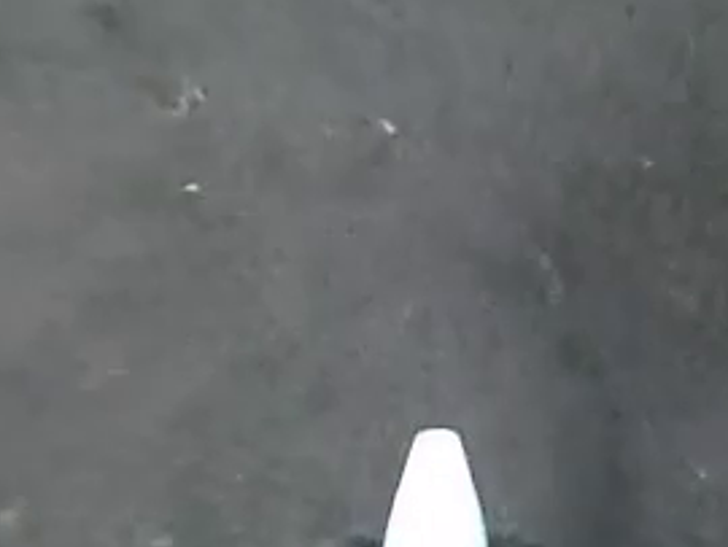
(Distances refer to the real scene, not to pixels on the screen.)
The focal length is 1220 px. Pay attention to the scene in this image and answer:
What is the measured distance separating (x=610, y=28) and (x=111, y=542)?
9.0cm

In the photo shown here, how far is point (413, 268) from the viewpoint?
0.146 metres

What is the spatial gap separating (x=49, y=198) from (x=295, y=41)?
1.42 inches

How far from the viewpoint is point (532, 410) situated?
14.5 centimetres

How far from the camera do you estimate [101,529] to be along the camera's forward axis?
16.1 centimetres

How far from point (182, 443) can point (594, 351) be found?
0.053m

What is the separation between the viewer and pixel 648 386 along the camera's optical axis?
0.142 metres

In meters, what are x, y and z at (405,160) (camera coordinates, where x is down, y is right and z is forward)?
(-0.013, 0.005, 0.145)

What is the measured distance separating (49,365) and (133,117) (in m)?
0.033

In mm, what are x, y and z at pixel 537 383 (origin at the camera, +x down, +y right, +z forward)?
(13, 21, 145)

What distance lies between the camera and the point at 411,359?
0.486ft

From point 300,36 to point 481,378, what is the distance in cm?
4.5

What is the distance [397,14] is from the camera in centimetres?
14.3

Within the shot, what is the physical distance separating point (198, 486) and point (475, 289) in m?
0.044

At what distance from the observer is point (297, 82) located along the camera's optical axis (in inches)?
5.77

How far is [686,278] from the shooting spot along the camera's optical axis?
139 millimetres

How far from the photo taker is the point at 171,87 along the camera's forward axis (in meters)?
0.150

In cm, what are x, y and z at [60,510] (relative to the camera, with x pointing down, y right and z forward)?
(3.1, -3.9, 16.2)
